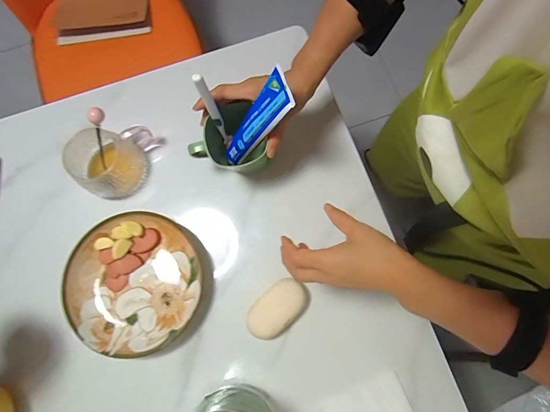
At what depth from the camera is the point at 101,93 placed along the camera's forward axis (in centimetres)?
60.4

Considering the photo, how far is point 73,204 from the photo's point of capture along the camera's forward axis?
0.59 meters

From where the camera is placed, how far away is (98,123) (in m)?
0.50

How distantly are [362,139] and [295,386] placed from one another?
82.3 centimetres

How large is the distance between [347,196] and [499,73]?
353 millimetres

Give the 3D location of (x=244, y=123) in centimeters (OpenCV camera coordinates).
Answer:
(-3.9, -10.8, 45.9)

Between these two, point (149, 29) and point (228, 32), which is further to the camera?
point (228, 32)

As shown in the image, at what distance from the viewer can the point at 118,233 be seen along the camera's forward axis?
0.53 metres

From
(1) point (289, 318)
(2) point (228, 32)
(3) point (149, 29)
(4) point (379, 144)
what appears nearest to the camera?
(1) point (289, 318)

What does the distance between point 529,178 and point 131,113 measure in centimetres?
58.4

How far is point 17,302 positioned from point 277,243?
0.40 meters

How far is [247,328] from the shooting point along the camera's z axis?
1.731 ft

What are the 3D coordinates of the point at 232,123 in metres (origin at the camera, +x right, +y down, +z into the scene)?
(-0.067, -0.131, 0.554)

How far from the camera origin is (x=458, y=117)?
258 mm

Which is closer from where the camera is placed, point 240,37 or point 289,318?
point 289,318

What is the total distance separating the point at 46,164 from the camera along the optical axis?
1.944 ft

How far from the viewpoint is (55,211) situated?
0.58 m

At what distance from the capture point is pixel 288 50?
2.117 feet

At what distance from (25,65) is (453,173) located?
6.188 ft

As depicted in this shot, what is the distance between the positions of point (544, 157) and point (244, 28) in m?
1.58

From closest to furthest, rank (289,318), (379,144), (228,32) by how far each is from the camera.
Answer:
(289,318), (379,144), (228,32)

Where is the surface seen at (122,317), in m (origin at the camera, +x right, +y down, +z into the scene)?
(-0.220, 0.161, 0.530)

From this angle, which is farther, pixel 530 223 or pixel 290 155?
pixel 290 155
